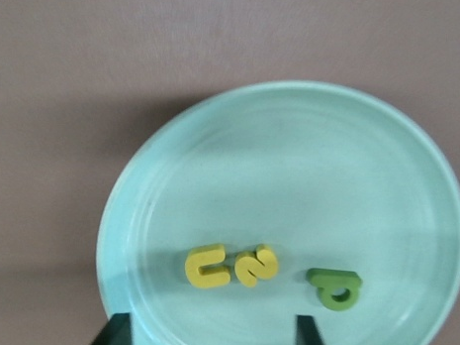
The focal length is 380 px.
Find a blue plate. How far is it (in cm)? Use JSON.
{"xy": [311, 170], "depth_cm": 21.2}
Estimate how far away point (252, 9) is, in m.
0.19
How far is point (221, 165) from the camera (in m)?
0.21
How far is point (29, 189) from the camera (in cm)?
21.3
